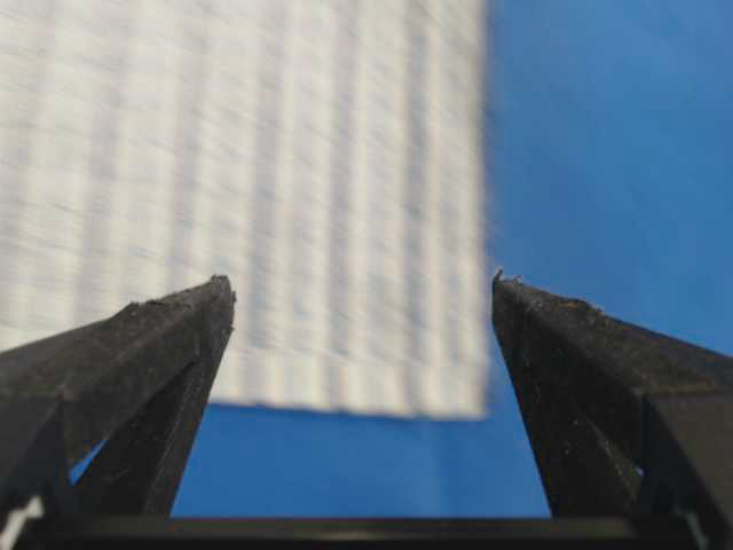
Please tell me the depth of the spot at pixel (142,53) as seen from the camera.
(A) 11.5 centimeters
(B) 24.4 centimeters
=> (B)
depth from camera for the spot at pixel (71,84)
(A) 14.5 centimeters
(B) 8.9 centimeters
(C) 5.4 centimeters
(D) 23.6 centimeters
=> (D)
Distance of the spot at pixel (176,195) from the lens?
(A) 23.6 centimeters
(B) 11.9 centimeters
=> (A)
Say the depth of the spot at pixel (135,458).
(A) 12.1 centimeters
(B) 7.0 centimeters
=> (A)
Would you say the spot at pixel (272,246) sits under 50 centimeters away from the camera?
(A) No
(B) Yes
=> (B)
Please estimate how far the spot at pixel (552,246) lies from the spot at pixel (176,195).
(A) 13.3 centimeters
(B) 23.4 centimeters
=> (A)
